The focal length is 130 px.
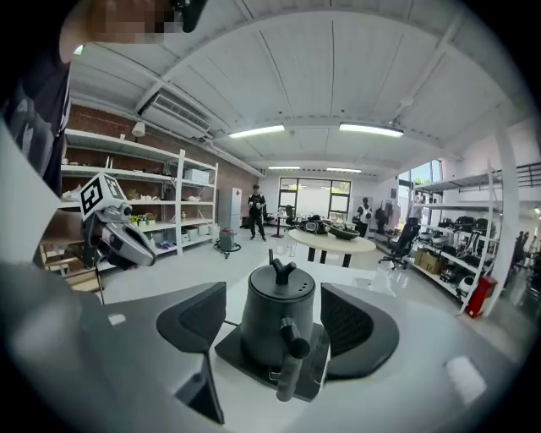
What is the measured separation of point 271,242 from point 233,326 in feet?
11.618

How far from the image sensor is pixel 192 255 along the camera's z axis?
2.238 metres

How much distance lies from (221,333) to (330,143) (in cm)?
392.5

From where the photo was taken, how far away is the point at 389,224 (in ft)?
14.374

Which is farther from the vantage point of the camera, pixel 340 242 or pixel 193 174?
pixel 193 174

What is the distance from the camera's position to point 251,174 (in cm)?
567.3

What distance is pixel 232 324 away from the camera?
0.819 feet

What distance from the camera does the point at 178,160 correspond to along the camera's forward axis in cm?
188.4

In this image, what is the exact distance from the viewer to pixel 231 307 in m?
0.309

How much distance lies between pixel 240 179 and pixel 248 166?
0.692 meters

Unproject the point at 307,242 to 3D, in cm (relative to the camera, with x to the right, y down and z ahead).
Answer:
(33.4, 20.7, 114.1)

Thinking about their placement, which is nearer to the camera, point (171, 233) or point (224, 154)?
point (171, 233)

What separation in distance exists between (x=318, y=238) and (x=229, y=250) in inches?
80.10

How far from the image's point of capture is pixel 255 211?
3.797 meters

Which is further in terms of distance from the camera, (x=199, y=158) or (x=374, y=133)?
(x=199, y=158)

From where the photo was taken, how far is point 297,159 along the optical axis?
3995 millimetres

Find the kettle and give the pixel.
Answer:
[273, 318]

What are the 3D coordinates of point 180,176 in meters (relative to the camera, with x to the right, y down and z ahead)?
(-1.629, -0.783, 1.962)
